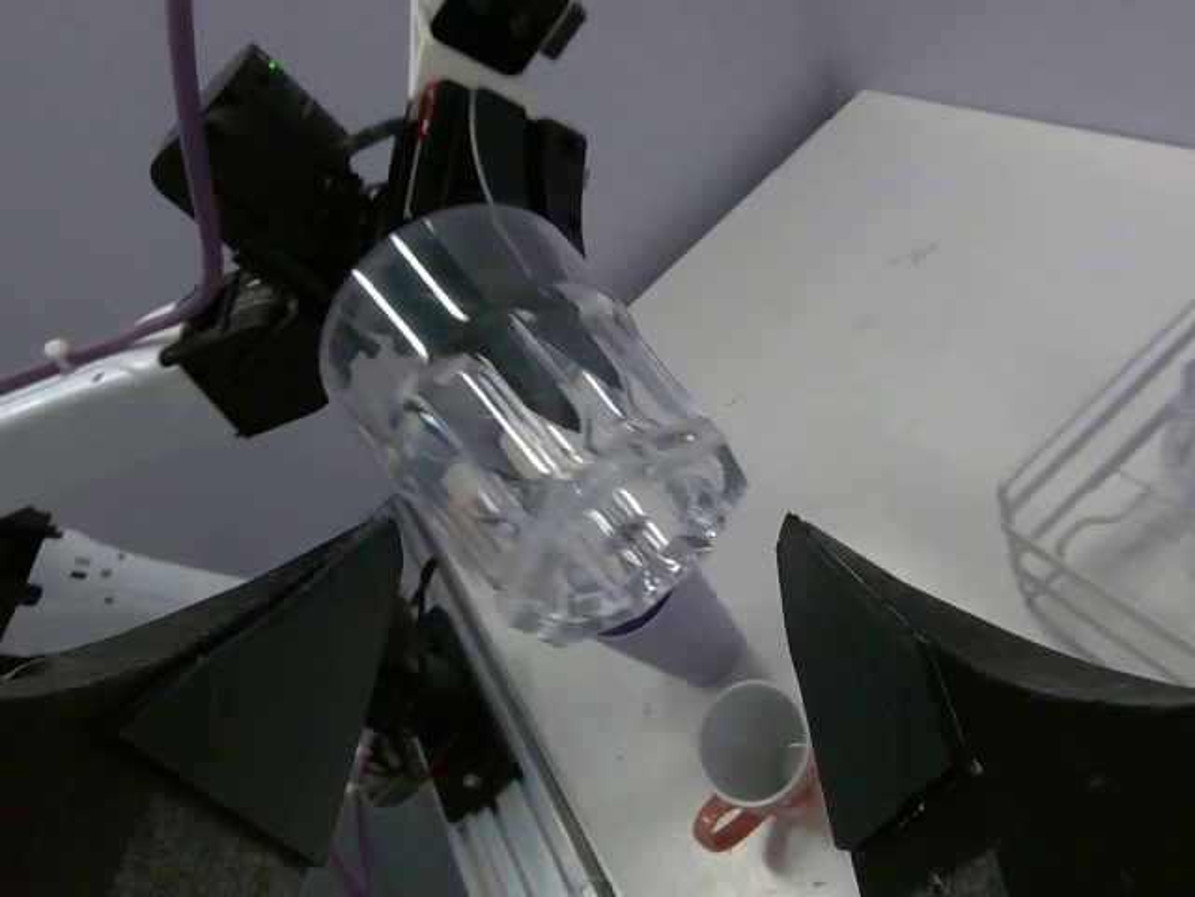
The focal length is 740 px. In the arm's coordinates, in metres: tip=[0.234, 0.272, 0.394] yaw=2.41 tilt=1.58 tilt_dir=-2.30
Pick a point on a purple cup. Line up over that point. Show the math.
Purple cup: pixel (686, 636)
Spot straight below the gripper: (642, 586)
Offset right in the picture ≈ -0.114 m (measured in the arm's xy plane; from this camera angle, the point appears right of the landing spot)
Offset up in the picture ≈ 0.130 m (measured in the arm's xy plane; from this camera angle, the point appears below the landing spot)
Picture right, in the arm's axes = (cos(yaw), sin(yaw)) = (cos(2.41), sin(2.41)) = (-0.744, 0.668)
Picture up, in the arm's axes = (-sin(yaw), cos(yaw)) = (-0.668, -0.744)
Move = offset right × picture right + offset up × picture up = -0.114 × (-0.744, 0.668) + 0.130 × (-0.668, -0.744) = (-0.002, -0.173) m
Target = tip + move = (0.234, 0.272) + (-0.002, -0.173) = (0.232, 0.099) m
Length of the move = √((-0.002)² + (-0.173)²) = 0.173 m
Lined up before moving (within 0.02 m)? 0.173 ≥ 0.02, so no
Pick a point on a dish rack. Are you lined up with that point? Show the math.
Dish rack: pixel (1096, 509)
Spot straight below the gripper: (642, 586)
Offset right in the picture ≈ 0.141 m
Offset up in the picture ≈ 0.192 m
Picture right, in the arm's axes = (cos(yaw), sin(yaw)) = (cos(2.41), sin(2.41)) = (-0.744, 0.668)
Picture up, in the arm's axes = (-sin(yaw), cos(yaw)) = (-0.668, -0.744)
Move = offset right × picture right + offset up × picture up = 0.141 × (-0.744, 0.668) + 0.192 × (-0.668, -0.744) = (-0.233, -0.049) m
Target = tip + move = (0.234, 0.272) + (-0.233, -0.049) = (0.001, 0.223) m
Length of the move = √((-0.233)² + (-0.049)²) = 0.238 m
Lined up (within 0.02 m)? 0.238 ≥ 0.02, so no
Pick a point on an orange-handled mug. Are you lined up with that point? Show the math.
Orange-handled mug: pixel (753, 742)
Spot straight below the gripper: (642, 586)
Offset right in the picture ≈ -0.091 m (measured in the arm's xy plane; from this camera angle, the point appears right of the landing spot)
Offset up in the picture ≈ 0.070 m (measured in the arm's xy plane; from this camera angle, the point appears below the landing spot)
Picture right, in the arm's axes = (cos(yaw), sin(yaw)) = (cos(2.41), sin(2.41)) = (-0.744, 0.668)
Picture up, in the arm's axes = (-sin(yaw), cos(yaw)) = (-0.668, -0.744)
Move = offset right × picture right + offset up × picture up = -0.091 × (-0.744, 0.668) + 0.070 × (-0.668, -0.744) = (0.021, -0.113) m
Target = tip + move = (0.234, 0.272) + (0.021, -0.113) = (0.255, 0.159) m
Length of the move = √(0.021² + (-0.113)²) = 0.115 m
Lined up (within 0.02 m)? 0.115 ≥ 0.02, so no
